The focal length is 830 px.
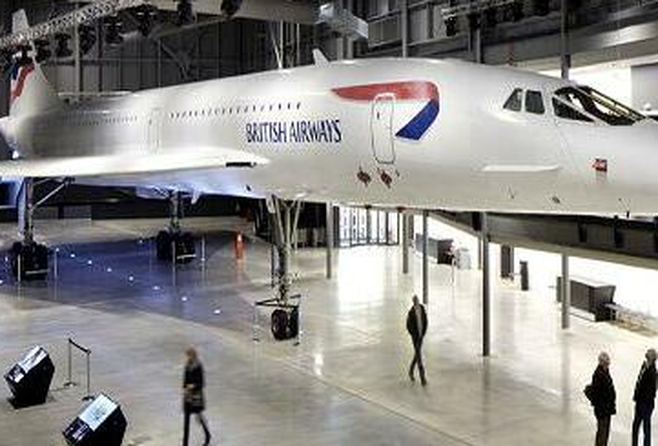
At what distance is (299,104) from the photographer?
48.5ft

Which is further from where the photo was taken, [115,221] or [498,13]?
[115,221]

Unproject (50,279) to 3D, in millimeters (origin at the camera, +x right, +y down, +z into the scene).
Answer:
(-7639, 1563, 23271)

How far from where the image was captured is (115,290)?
2177 cm

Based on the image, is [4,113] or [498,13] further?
[4,113]

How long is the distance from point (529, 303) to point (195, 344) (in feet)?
30.1

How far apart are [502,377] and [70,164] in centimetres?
1153

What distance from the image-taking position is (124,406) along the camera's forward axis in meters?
12.3

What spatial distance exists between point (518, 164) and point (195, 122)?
9.00 metres

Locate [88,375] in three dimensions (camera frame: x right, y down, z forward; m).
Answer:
(-3.70, 2.37, 12.99)

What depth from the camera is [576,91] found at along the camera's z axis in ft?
35.2

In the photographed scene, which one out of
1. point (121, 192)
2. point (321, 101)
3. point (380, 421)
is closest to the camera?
point (380, 421)

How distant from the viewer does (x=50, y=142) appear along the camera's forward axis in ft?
84.7

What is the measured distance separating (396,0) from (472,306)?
36.2 ft

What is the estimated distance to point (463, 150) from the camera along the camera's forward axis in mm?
11735

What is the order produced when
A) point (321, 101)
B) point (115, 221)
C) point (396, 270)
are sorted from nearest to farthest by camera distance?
point (321, 101), point (396, 270), point (115, 221)

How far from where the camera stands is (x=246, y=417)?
11.7 m

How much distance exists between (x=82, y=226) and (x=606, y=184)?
101ft

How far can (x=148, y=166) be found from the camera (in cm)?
1772

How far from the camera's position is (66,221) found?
39.6 m

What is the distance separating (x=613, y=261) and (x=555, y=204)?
2.44 metres

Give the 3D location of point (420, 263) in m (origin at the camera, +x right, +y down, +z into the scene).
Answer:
(3.06, 1.34, 27.57)

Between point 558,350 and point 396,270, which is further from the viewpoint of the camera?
point 396,270
